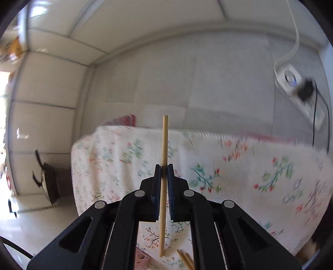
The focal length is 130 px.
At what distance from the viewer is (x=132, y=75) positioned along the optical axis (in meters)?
0.62

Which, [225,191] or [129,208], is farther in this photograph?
[225,191]

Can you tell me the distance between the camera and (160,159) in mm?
170

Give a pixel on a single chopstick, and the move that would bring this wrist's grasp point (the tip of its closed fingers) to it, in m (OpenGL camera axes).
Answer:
(165, 141), offset (0.000, 0.033, 0.004)

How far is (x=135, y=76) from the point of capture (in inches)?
23.98

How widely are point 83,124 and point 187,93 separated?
0.95m

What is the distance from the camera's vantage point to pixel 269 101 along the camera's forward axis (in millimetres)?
281

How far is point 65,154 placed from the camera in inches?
35.61

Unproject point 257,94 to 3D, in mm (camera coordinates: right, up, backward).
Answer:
(288, 132, -305)

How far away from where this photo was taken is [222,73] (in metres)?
0.37

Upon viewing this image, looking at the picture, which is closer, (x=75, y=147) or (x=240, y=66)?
(x=240, y=66)

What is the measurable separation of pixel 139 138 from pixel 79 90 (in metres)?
1.09

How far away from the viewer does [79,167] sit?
336 mm

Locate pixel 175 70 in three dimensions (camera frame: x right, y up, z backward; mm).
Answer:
(46, 274, -474)

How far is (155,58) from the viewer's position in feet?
1.78

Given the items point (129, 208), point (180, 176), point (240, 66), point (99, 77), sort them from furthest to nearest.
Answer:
1. point (99, 77)
2. point (240, 66)
3. point (180, 176)
4. point (129, 208)

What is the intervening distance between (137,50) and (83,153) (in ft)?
2.13

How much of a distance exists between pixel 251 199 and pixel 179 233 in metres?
0.11
